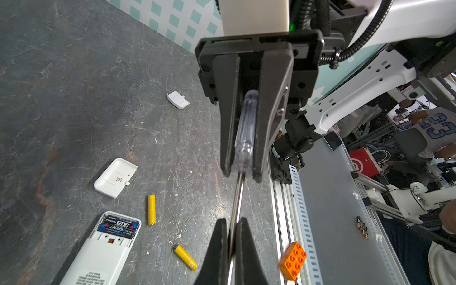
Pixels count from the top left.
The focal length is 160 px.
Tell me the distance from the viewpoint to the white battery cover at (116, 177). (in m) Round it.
0.26m.
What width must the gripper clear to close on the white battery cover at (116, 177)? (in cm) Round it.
4cm.
